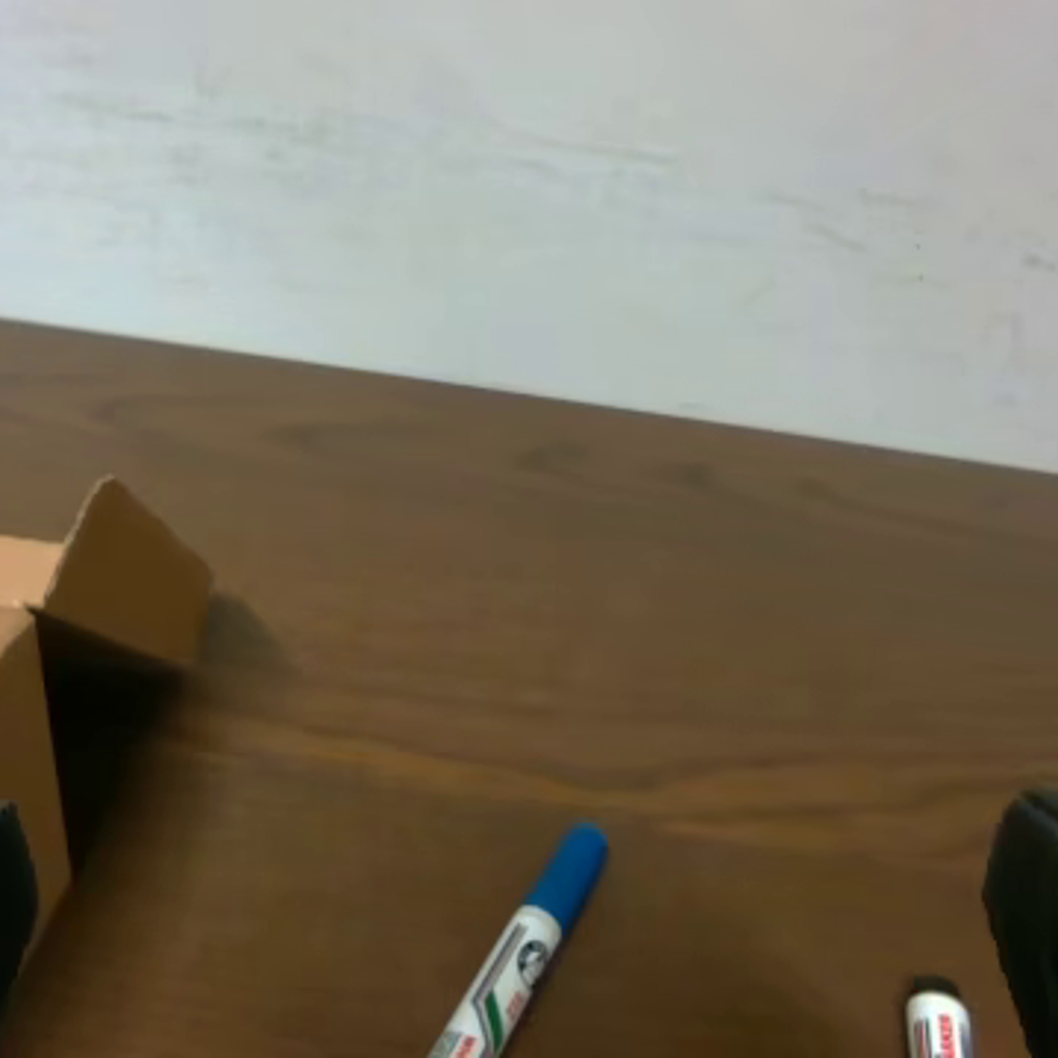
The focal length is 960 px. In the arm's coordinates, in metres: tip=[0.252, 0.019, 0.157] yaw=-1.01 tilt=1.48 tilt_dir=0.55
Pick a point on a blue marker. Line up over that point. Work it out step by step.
Blue marker: pixel (533, 938)
Going straight down, the gripper lands: below the picture
Offset right in the picture ≈ 0.028 m
Offset up in the picture ≈ 0.107 m
Picture right, in the arm's axes = (cos(yaw), sin(yaw)) = (cos(-1.01), sin(-1.01)) = (0.532, -0.847)
Picture up, in the arm's axes = (-sin(yaw), cos(yaw)) = (0.847, 0.532)
Move = offset right × picture right + offset up × picture up = 0.028 × (0.532, -0.847) + 0.107 × (0.847, 0.532) = (0.106, 0.033) m
Target = tip + move = (0.252, 0.019) + (0.106, 0.033) = (0.358, 0.052) m
Distance to move = √(0.106² + 0.033²) = 0.111 m
Already lined up (within 0.02 m)? 0.111 ≥ 0.02, so no
